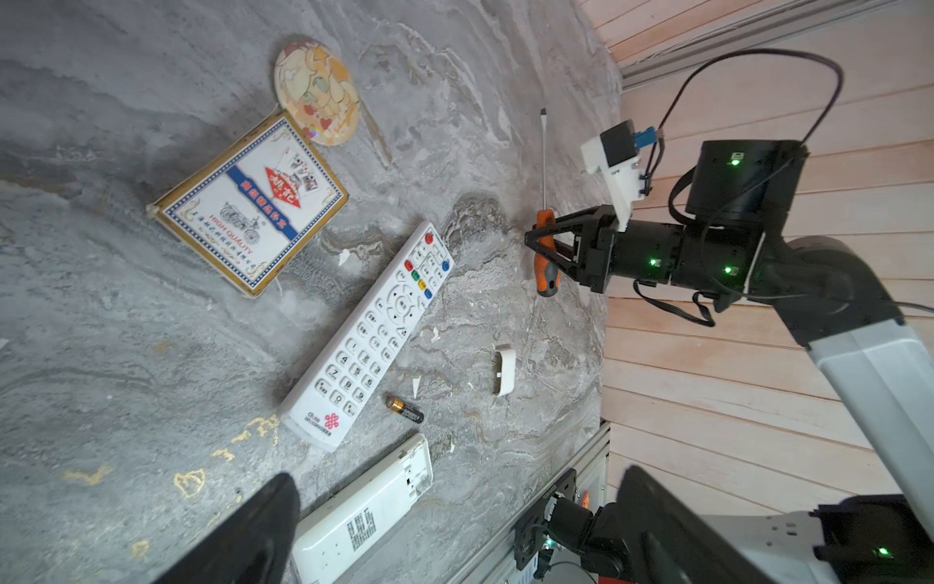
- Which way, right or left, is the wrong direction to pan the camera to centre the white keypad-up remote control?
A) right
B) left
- A
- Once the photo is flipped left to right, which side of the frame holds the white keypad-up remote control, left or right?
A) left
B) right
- B
